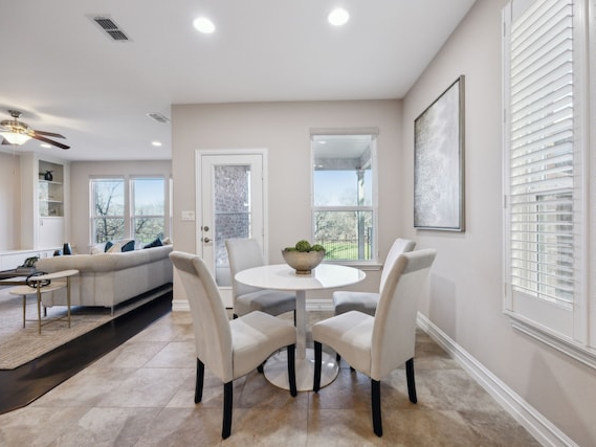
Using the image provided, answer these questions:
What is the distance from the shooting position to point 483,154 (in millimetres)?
1767

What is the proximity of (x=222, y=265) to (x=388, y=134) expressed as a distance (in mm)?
2671

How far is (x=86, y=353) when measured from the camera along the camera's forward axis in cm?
236

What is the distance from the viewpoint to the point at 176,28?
209cm

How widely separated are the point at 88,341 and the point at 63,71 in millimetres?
2648

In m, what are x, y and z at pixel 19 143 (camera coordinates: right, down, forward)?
(-3.75, -1.07, 3.67)

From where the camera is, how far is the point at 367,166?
339 centimetres

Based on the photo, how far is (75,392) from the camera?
5.89ft

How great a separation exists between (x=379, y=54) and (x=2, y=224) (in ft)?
24.3

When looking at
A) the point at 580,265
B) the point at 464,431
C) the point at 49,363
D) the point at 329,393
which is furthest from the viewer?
the point at 49,363

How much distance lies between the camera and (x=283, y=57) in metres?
2.44

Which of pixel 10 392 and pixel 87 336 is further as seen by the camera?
pixel 87 336

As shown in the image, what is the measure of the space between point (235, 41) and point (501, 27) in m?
1.90

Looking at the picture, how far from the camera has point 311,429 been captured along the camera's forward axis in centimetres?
142

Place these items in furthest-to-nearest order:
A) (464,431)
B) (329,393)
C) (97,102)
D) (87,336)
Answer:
(97,102), (87,336), (329,393), (464,431)

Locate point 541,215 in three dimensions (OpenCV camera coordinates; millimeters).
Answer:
(1243, -43, 1335)

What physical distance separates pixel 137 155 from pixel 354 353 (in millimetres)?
6414

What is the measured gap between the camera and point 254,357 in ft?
4.85

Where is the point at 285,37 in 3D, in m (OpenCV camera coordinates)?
(-0.10, -1.52, 2.17)

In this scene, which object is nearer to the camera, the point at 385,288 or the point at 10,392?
the point at 385,288

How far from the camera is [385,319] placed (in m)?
1.33

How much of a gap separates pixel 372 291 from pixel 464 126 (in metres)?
2.12

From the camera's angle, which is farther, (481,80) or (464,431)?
(481,80)
